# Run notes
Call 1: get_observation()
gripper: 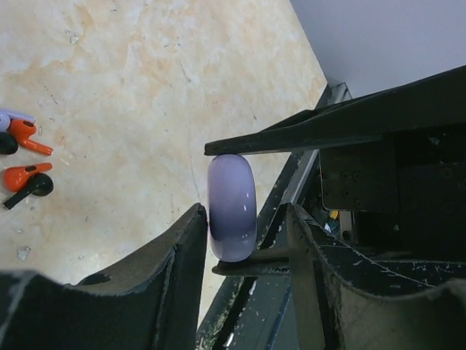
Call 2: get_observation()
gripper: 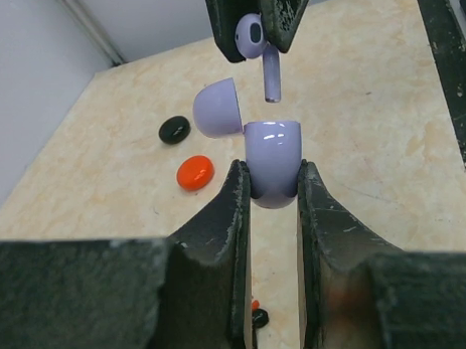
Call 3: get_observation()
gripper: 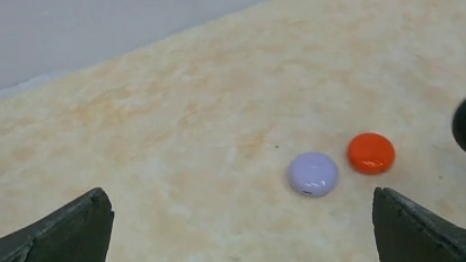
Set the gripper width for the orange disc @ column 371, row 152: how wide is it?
Around 0.050 m across.
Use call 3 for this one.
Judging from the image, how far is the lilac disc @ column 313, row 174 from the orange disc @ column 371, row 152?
I get 0.067 m.
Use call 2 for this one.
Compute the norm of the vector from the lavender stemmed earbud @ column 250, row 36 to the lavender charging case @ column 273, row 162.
Around 0.043 m.
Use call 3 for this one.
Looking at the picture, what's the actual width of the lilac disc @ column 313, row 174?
Roughly 0.049 m.
